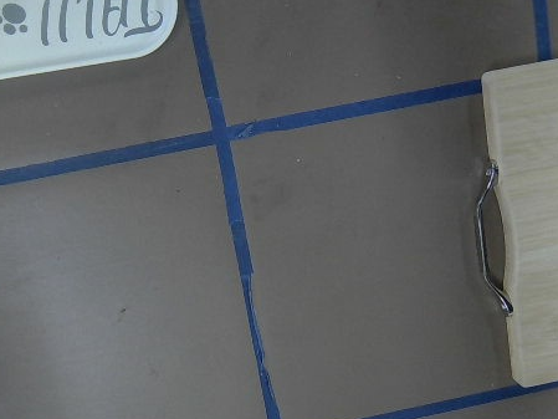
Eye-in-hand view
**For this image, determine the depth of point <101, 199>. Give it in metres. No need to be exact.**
0.40 metres

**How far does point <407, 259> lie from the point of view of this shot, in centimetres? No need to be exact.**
43 centimetres

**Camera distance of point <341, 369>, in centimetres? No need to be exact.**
44 centimetres

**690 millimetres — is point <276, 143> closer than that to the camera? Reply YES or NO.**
YES

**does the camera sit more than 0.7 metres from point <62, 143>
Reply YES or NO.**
NO

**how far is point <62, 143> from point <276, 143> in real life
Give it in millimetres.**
146 millimetres

